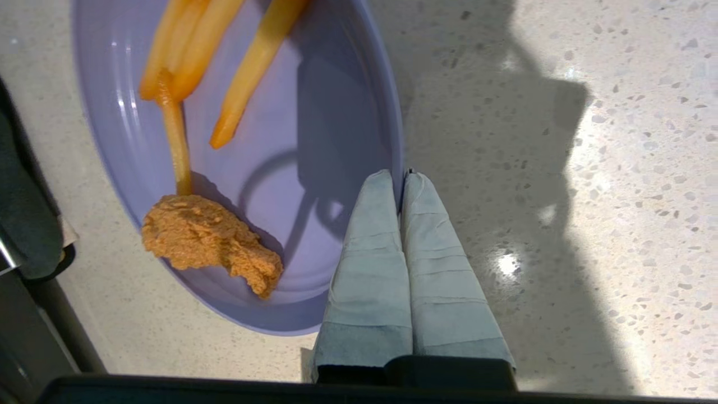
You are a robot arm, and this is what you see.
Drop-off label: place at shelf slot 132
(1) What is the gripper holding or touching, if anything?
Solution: The rim of the purple plate
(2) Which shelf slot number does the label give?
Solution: 132
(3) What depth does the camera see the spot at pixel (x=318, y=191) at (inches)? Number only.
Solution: 7.1
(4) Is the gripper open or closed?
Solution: Nearly closed
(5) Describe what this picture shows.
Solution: A gripper with two pale fingers is at the edge of a light purple plate holding fries and a piece of breaded food, on a speckled surface.
